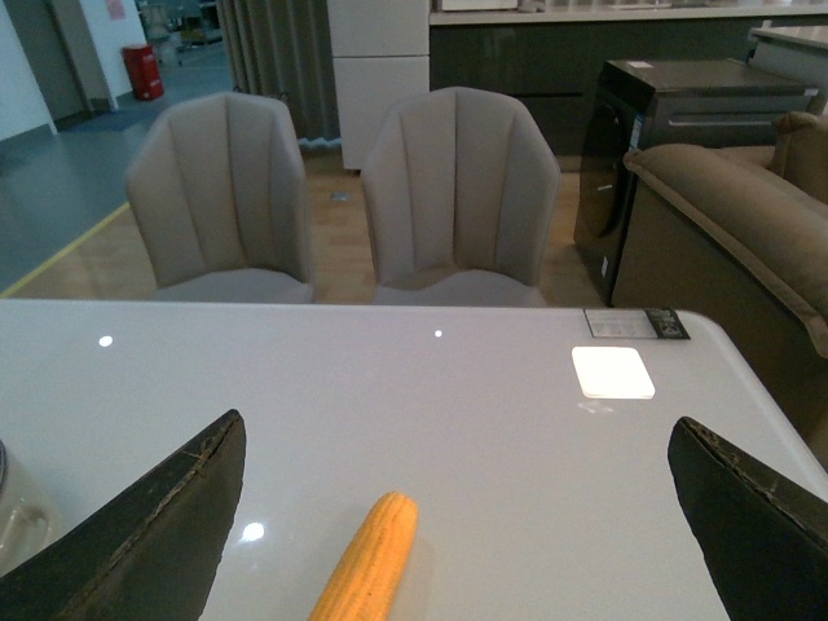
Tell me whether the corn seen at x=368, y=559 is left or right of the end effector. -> left
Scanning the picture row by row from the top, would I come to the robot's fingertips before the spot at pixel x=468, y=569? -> yes
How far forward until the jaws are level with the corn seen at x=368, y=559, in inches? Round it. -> 7 inches
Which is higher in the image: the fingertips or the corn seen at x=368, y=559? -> the fingertips
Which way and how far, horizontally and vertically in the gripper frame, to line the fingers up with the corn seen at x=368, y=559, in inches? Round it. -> 2 inches to the left, 11 inches down
